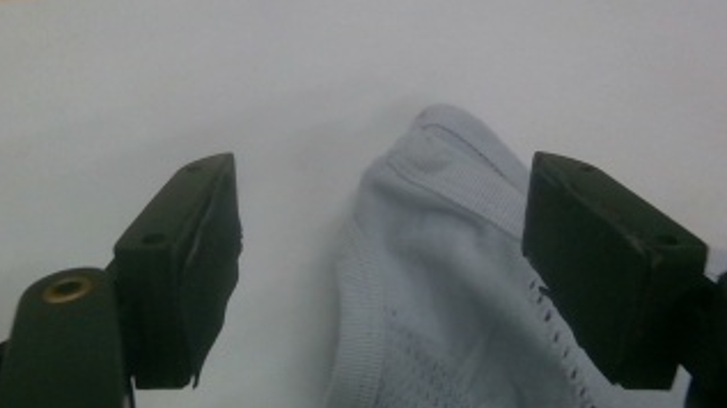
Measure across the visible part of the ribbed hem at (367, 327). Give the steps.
Physical span: about 1.5 cm
Endpoints: (339, 325), (383, 329)
Span in pixels = sqrt((383 - 339)^2 + (329 - 325)^2) = 44 px
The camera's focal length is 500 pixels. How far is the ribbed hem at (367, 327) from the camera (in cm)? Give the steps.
Distance from the camera = focal length * physical span / span in pixels = 500 * 1.5 / 44 = 17.0 cm
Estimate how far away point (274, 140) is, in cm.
20.7
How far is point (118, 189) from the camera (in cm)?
18.4
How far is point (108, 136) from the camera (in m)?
0.19
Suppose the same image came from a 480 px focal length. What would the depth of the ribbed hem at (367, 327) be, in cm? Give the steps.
Distance from the camera = focal length * physical span / span in pixels = 480 * 1.5 / 44 = 16.4 cm
